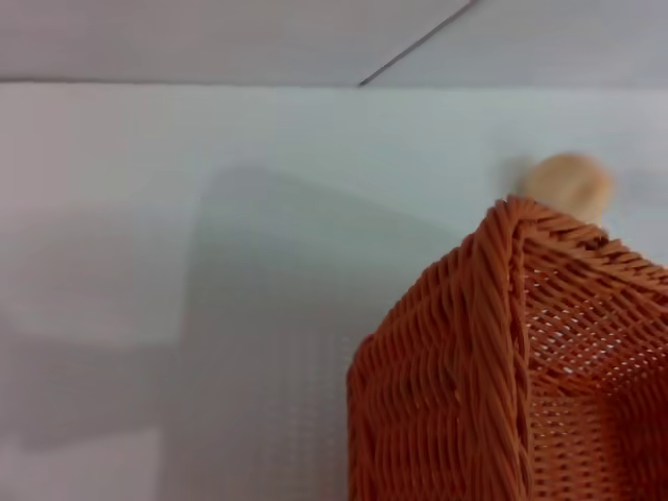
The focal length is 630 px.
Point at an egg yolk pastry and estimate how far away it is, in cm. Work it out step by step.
Pixel: (569, 182)
Edges: (537, 166), (610, 200)
Size in pixels = sqrt((610 - 537)^2 + (200 - 166)^2) = 81 px
Actual size ≈ 5.2 cm
Depth = focal length * actual size / size in pixels = 630 * 5.2 / 81 = 40.4 cm
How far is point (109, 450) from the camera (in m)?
0.26
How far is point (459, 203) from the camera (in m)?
0.42
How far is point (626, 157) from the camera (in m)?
0.55
